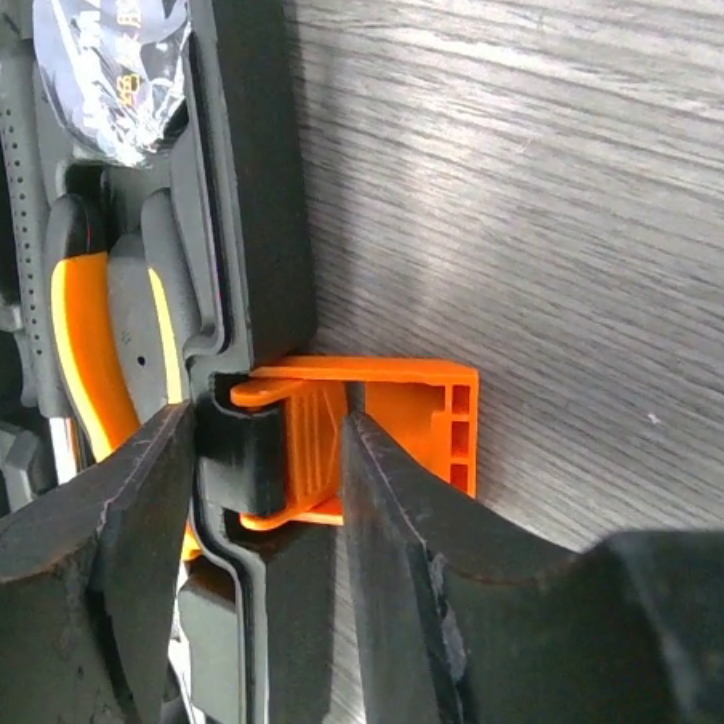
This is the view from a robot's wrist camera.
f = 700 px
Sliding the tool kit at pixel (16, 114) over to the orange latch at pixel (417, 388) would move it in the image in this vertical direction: down.
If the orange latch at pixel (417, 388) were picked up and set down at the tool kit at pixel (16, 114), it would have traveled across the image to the left.
